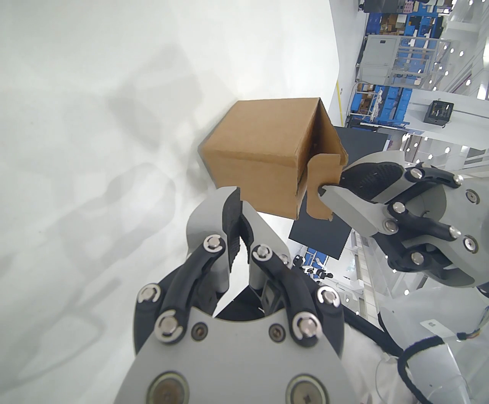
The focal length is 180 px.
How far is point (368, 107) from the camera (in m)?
5.891
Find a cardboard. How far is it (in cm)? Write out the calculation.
Pixel: (276, 149)
Edges: (202, 157), (346, 159)
Apparent size = √((346 - 202)² + (159 - 157)²) = 144 px
Physical size ≈ 12.1 cm
Depth = focal length × physical size / apparent size = 180 × 12.1 / 144 = 15.1 cm
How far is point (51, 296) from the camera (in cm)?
10.2
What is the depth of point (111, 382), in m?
0.163
